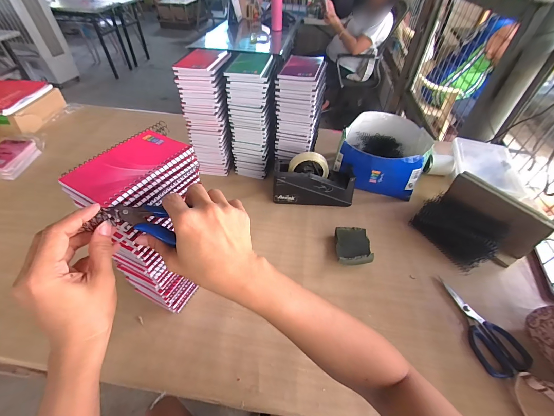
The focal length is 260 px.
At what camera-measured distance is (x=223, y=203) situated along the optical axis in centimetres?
27.5

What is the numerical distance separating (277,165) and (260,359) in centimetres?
43.3

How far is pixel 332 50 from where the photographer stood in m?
2.495

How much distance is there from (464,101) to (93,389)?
1530 millimetres

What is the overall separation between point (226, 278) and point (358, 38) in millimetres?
2756

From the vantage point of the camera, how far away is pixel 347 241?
59.6 centimetres

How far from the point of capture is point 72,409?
0.227 meters

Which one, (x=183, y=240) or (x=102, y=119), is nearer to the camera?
(x=183, y=240)

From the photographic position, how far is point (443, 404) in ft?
0.846

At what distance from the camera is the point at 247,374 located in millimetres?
421

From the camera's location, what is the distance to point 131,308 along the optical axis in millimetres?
496

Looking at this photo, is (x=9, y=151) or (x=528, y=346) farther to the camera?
(x=9, y=151)

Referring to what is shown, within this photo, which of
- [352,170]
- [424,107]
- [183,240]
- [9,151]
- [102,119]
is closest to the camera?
[183,240]

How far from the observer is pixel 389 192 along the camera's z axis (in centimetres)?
72.1

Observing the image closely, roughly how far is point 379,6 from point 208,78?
2321mm

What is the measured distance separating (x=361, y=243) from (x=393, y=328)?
0.593 feet

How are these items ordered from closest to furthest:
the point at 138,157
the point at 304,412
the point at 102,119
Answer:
the point at 138,157
the point at 304,412
the point at 102,119

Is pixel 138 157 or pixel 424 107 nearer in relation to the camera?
pixel 138 157

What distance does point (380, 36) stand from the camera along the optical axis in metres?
2.290

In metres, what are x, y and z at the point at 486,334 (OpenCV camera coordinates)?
(0.393, 0.237, 0.486)

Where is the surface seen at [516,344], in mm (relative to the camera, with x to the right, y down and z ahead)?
(436, 249, 472)

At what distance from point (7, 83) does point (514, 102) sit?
6.780 feet

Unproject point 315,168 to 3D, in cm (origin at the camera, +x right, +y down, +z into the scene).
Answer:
(9.9, -10.2, 66.0)
